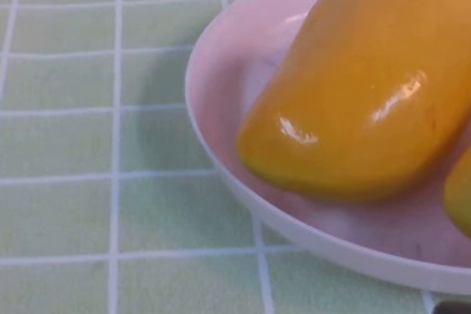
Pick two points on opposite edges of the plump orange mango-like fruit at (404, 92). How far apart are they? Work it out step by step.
True size ≈ 6.4 cm
Edges: (300, 28), (462, 127)
Size in pixels = √((462 - 300)² + (127 - 28)²) = 190 px
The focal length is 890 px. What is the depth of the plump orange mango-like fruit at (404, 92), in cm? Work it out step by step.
Distance from the camera = focal length · true size / size in pixels = 890 · 6.4 / 190 = 30.0 cm
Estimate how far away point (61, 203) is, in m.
0.32
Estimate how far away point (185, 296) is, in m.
0.28
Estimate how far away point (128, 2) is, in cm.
41.7
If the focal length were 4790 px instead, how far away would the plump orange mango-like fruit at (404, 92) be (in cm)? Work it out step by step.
Distance from the camera = focal length · true size / size in pixels = 4790 · 6.4 / 190 = 161.3 cm
